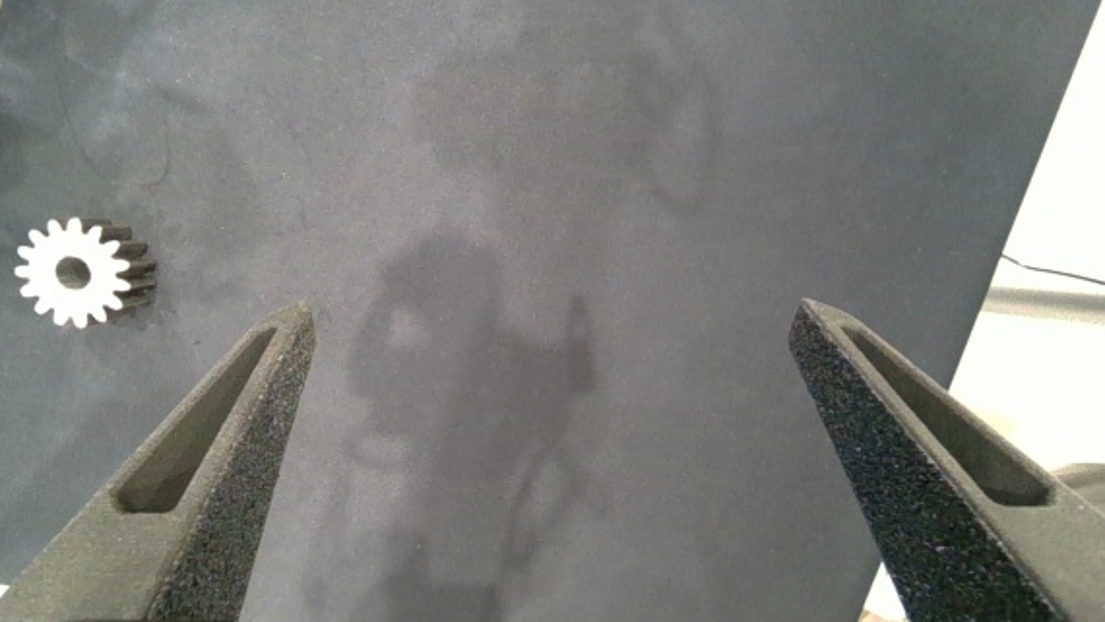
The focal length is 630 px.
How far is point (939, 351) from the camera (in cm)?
36.9
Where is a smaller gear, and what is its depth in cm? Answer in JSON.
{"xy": [88, 274], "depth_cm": 30.2}
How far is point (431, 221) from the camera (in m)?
0.329
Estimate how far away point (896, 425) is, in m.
0.091
